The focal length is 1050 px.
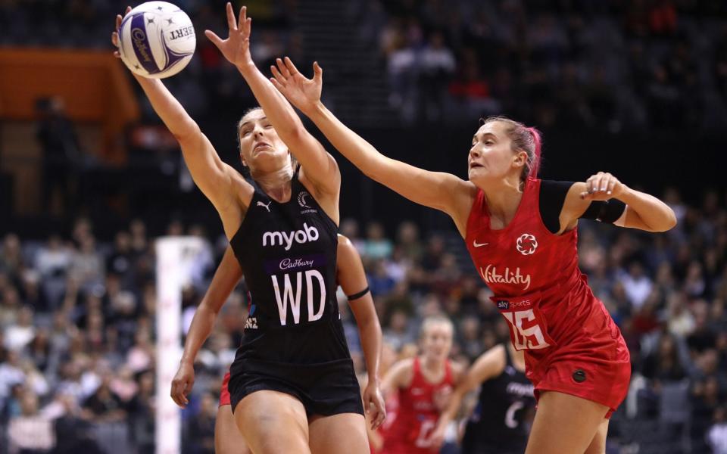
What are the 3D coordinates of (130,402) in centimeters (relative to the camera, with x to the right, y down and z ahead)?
(-269, 203, 1210)

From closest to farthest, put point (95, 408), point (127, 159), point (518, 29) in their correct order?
point (95, 408)
point (127, 159)
point (518, 29)

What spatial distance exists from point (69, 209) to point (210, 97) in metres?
2.97

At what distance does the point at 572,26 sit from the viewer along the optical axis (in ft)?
71.3

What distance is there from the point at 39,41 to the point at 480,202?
15.6m

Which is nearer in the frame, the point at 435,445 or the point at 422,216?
the point at 435,445

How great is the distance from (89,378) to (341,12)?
10.6 meters

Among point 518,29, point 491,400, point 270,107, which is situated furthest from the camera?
point 518,29

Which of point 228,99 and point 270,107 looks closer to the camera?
point 270,107

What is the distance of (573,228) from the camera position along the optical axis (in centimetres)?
522

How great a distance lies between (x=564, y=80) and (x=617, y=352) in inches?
608

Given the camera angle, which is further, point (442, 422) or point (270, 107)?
point (442, 422)

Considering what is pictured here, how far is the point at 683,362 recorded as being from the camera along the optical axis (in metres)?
14.3

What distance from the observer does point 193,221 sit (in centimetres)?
1619

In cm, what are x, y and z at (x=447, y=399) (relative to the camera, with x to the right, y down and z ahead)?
(72, 146, 888)

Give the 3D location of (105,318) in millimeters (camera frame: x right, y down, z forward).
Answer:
(-3410, 1207, 13852)

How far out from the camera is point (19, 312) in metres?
13.7

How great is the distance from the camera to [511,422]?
27.7 feet

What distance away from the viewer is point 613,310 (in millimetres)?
15117

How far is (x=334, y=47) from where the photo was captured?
65.9ft

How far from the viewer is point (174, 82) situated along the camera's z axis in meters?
18.0

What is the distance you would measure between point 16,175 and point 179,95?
3003 mm

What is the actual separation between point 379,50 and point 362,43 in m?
0.38
